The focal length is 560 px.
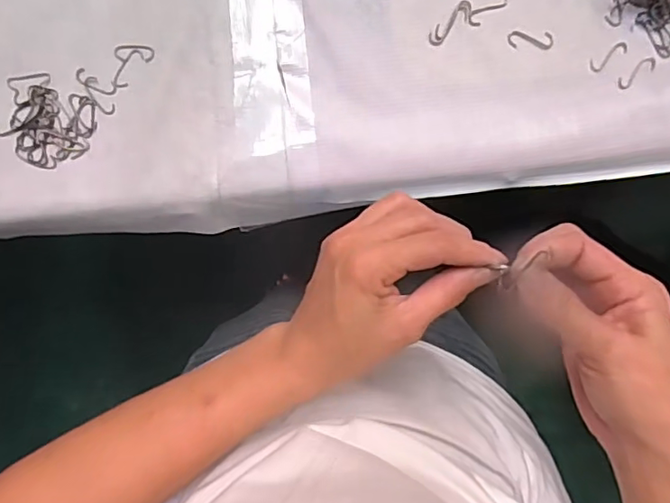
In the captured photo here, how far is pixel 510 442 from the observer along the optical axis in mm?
384

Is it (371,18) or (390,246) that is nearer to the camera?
(390,246)

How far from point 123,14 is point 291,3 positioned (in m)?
0.14

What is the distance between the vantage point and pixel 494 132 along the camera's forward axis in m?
0.46

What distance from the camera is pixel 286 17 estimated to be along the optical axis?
44.8cm

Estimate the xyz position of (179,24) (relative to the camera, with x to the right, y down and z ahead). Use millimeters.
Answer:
(-129, -190, 445)

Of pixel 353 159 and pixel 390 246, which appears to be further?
pixel 353 159

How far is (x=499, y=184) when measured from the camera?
478 mm

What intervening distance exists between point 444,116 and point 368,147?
0.07m

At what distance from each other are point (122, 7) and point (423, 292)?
0.34 m

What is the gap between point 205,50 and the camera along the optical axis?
44.7 centimetres

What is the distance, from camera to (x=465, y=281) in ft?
1.00

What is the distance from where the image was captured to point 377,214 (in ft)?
1.03

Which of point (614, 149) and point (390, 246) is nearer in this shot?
point (390, 246)

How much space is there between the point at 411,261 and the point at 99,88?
0.31 metres

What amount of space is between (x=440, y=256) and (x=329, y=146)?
7.56 inches

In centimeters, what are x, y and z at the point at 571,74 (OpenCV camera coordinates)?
(19.1, -14.6, 46.1)

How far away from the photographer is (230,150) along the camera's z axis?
449 millimetres

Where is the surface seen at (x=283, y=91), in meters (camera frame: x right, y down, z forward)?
(-0.043, -0.133, 0.451)

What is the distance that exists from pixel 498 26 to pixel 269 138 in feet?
0.68

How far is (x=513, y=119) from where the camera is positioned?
458 millimetres
